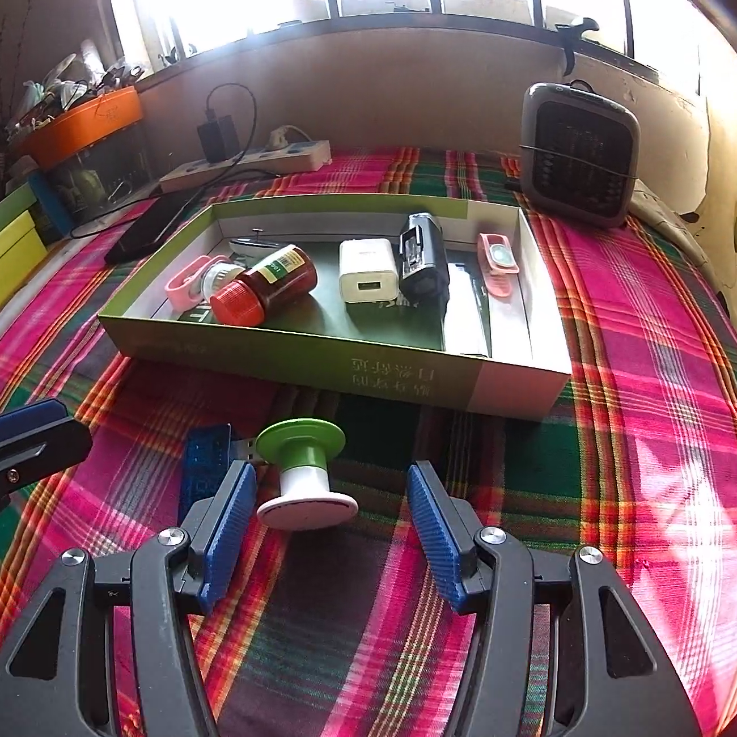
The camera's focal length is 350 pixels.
Coming at the blue translucent USB meter from the side opposite the white charger: is that the left or right in the camera image? Answer in JSON. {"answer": "left"}
Suppose the lens faces south horizontally: is the blue translucent USB meter more to the east or west of the image centre? Answer in JSON. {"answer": "east"}
